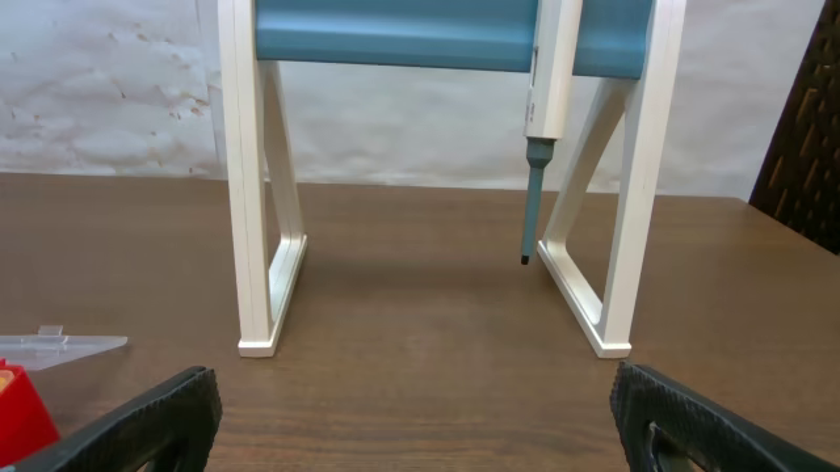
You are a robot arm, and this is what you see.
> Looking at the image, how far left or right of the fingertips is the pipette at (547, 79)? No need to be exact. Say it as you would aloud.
seventy-six millimetres to the right
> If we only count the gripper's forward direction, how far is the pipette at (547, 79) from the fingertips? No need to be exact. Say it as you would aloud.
two hundred eight millimetres
